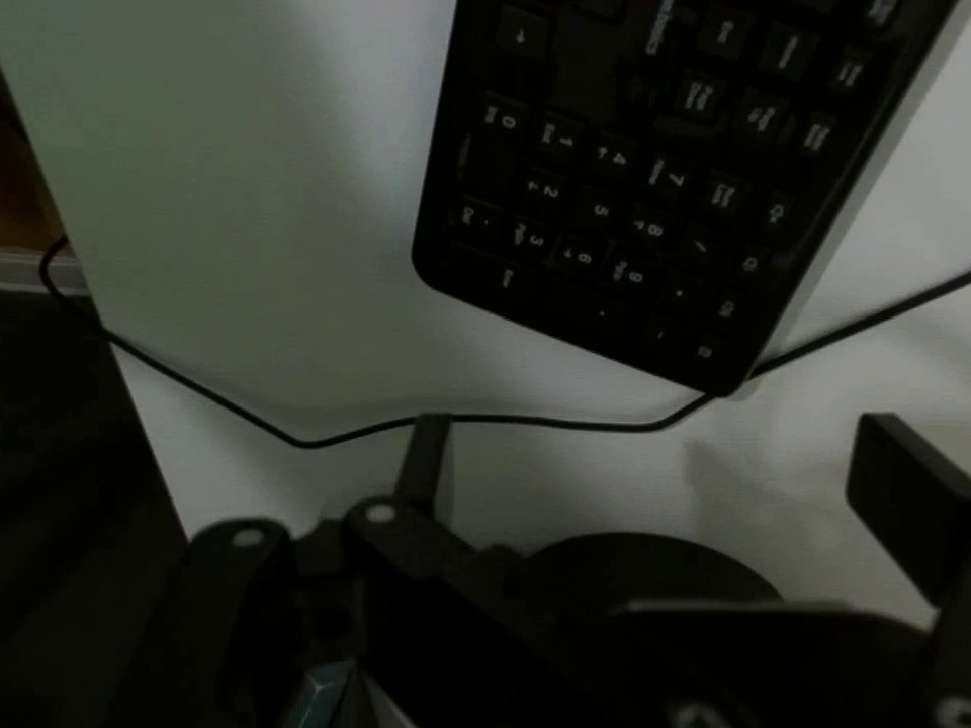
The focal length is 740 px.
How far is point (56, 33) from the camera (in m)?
0.27
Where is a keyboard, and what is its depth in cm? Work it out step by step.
Location: (663, 124)
Edge pixels: (435, 125), (845, 199)
Size in the image = sqrt((845 - 435)**2 + (199 - 125)**2) = 417 px
True size ~ 13.6 cm
Distance from the camera = focal length * true size / size in the image = 740 * 13.6 / 417 = 24.1 cm
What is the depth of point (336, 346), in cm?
33.3
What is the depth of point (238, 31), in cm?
26.1
